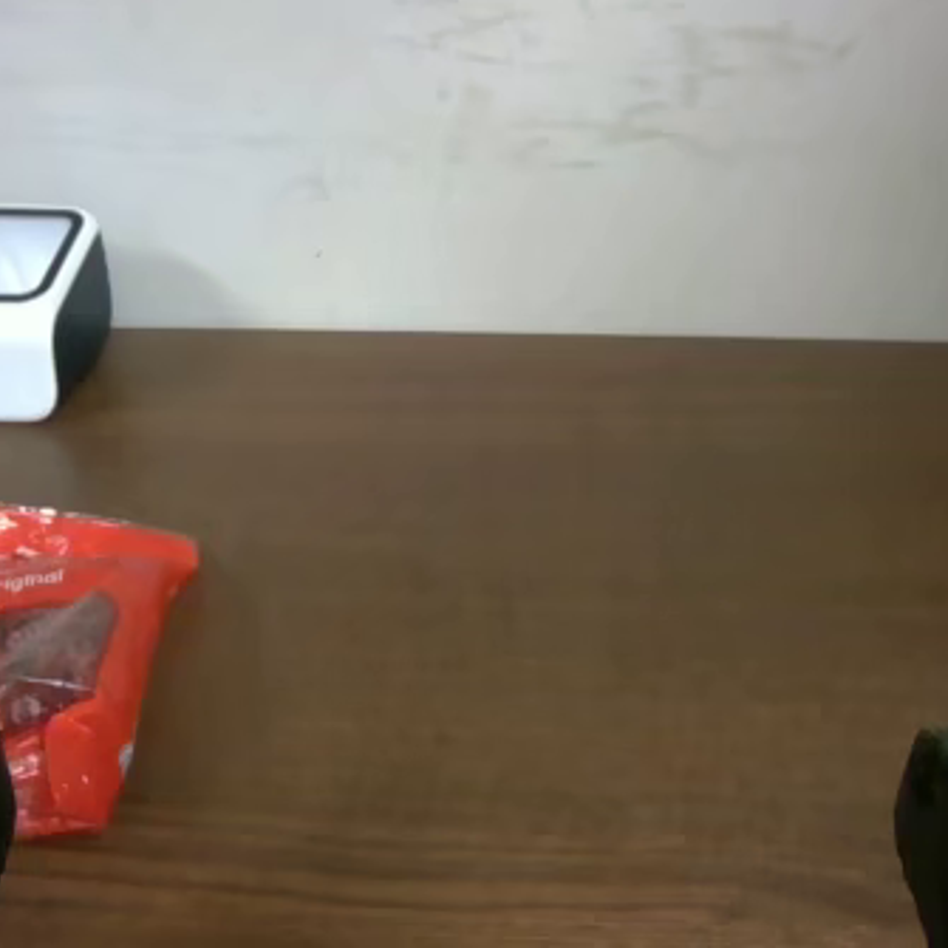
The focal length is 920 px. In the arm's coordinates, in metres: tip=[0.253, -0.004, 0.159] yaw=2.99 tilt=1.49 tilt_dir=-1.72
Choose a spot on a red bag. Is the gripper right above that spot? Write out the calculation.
Red bag: pixel (41, 590)
Going straight down, the gripper lands: below the image
Error right in the image ≈ -0.149 m
Error up in the image ≈ 0.194 m
Image right, in the arm's axes = (cos(yaw), sin(yaw)) = (cos(2.99), sin(2.99)) = (-0.989, 0.151)
Image up, in the arm's axes = (-sin(yaw), cos(yaw)) = (-0.151, -0.989)
Move = error right × image right + error up × image up = -0.149 × (-0.989, 0.151) + 0.194 × (-0.151, -0.989) = (0.118, -0.214) m
New position = tip + move = (0.253, -0.004) + (0.118, -0.214) = (0.371, -0.218) m
Length of the move = √(0.118² + (-0.214)²) = 0.244 m
Lined up (within 0.02 m)? 0.244 ≥ 0.02, so no
